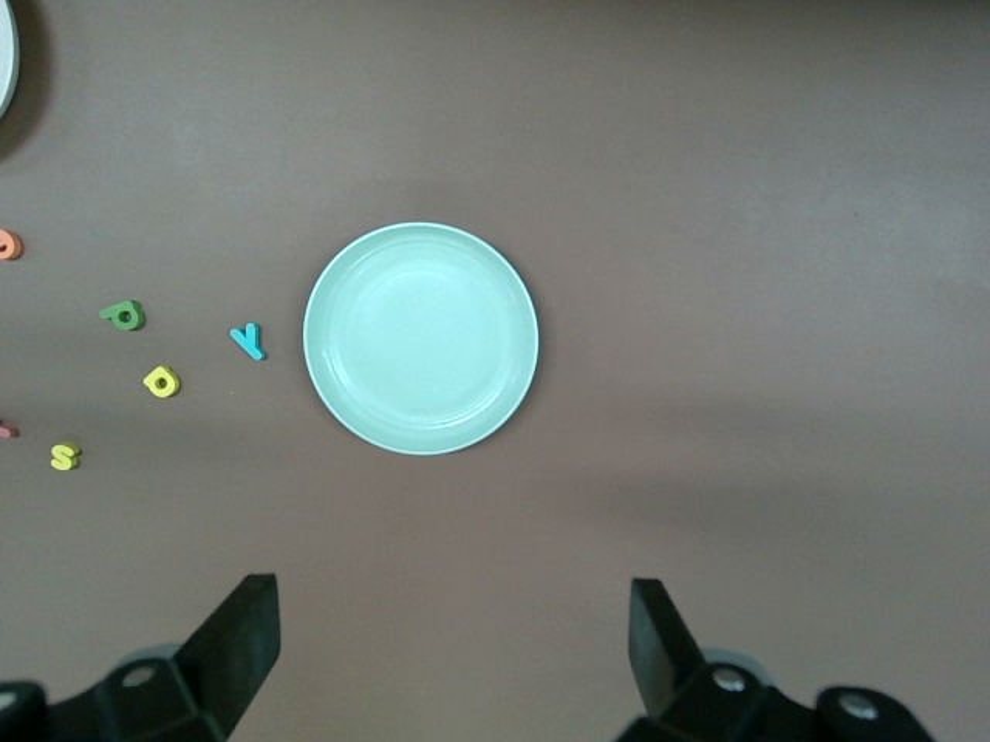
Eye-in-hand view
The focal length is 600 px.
### I'm about to grab the green plate. How wide is it?
(1) 13 inches
(2) 8 inches
(2)

### depth of the green plate
(1) 21 inches
(2) 36 inches
(3) 105 inches
(4) 61 inches
(1)

